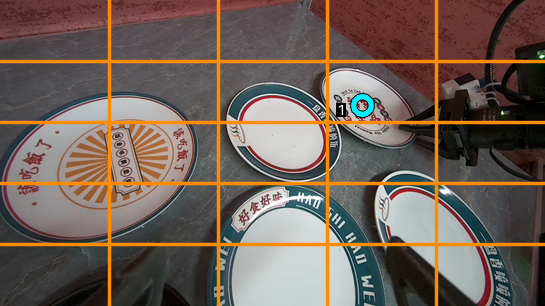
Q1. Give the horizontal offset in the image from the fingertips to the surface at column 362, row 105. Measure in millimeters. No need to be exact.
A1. Right 181 millimeters.

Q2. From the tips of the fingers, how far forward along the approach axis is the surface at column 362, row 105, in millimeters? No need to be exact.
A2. About 358 millimeters.

